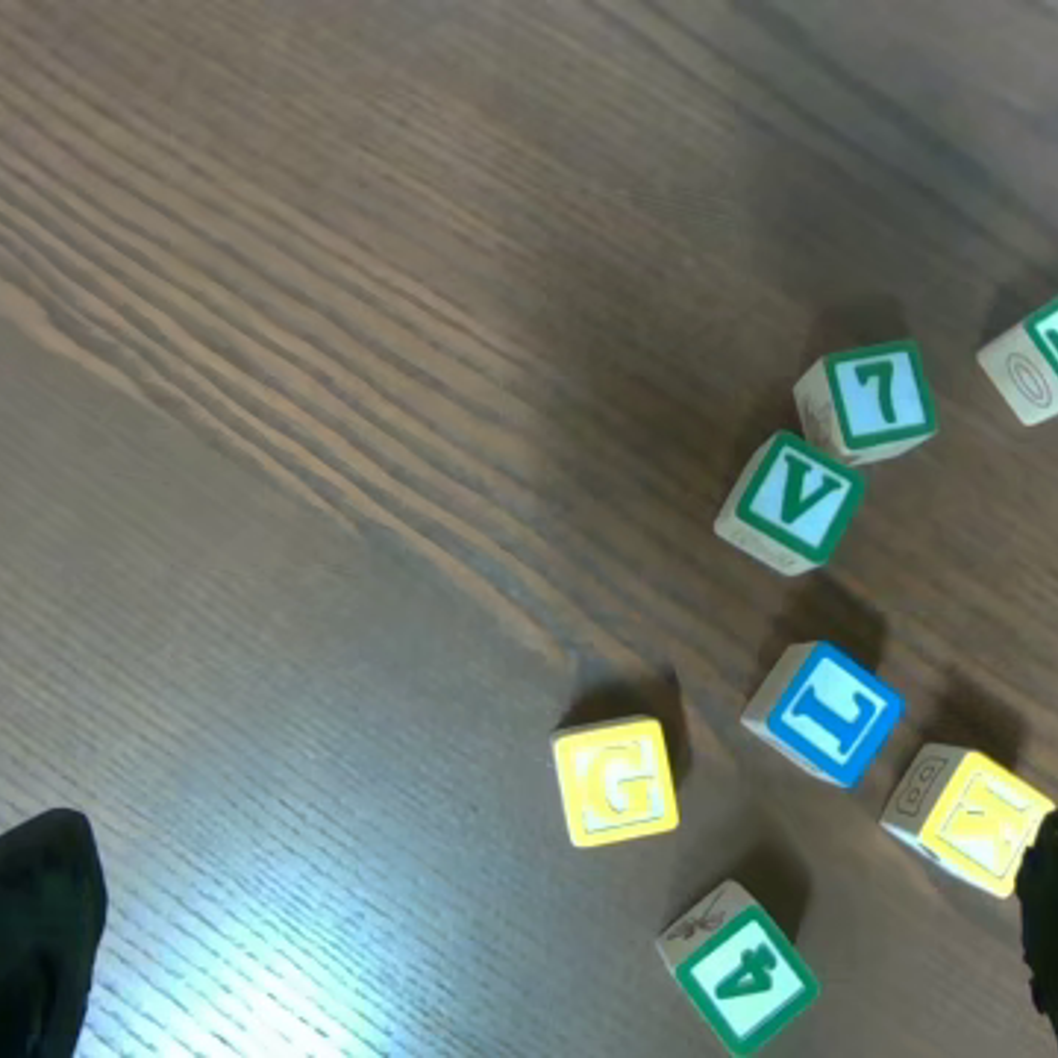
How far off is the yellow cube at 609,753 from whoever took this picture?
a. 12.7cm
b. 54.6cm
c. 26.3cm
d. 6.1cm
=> c
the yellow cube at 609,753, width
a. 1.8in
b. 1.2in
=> b
